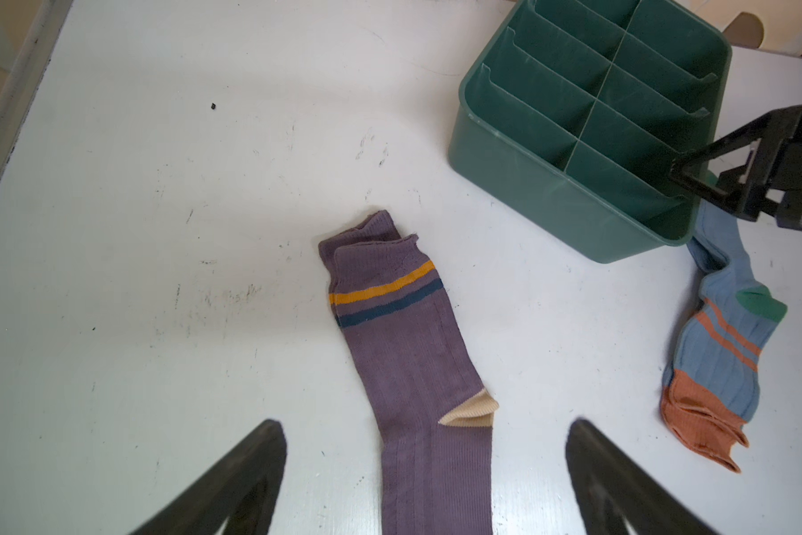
Prompt: If the grey-blue sock at 722,352 and the purple sock at 417,370 swapped places, on which side of the purple sock at 417,370 would the grey-blue sock at 722,352 then be in the image, right or left?
Response: left

Prompt: Scanning the photo from the right edge inward, does the grey-blue sock at 722,352 show up earlier than the purple sock at 417,370?
Response: yes

Prompt: Which side of the image, right or left, is farther from the divided green tray at 555,204?
Response: left

